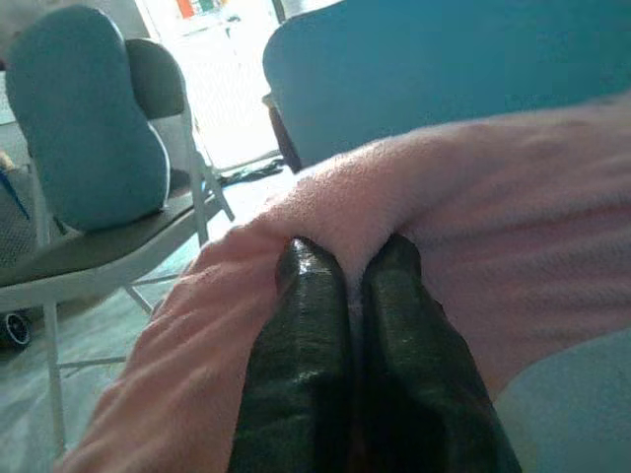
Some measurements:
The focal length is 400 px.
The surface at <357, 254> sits eight centimetres from the camera.
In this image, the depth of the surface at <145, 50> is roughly eighty-two centimetres.
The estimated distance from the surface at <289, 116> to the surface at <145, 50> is sixty-one centimetres.
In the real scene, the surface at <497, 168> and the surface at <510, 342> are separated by five centimetres, point to point.
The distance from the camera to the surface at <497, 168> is eleven centimetres.
